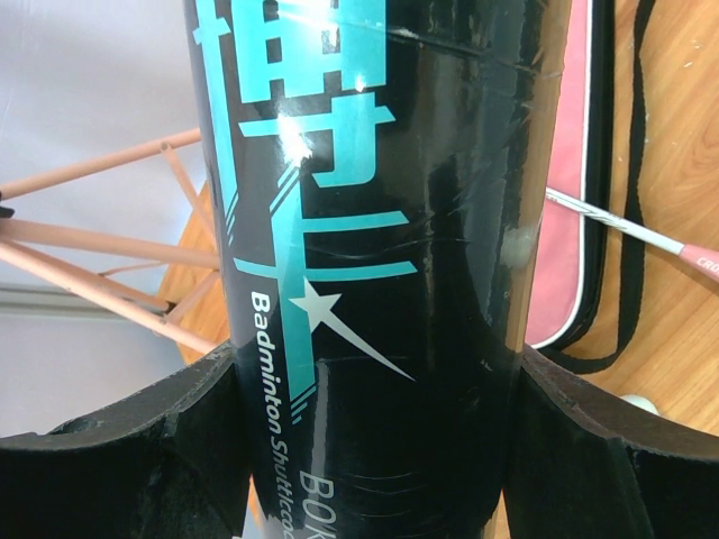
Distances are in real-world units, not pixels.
Pixel <487, 286> lies at a distance from pixel <603, 280> of about 25.7 centimeters.
From the lens, pixel <611, 288> is about 29.4 centimeters away.
Pixel <289, 206> is at a depth of 7.1 centimeters.
From pixel <682, 256> to pixel <574, 167> it is 8.8 centimeters.
The z-distance from the camera to pixel <487, 286> is 7.7 centimeters.
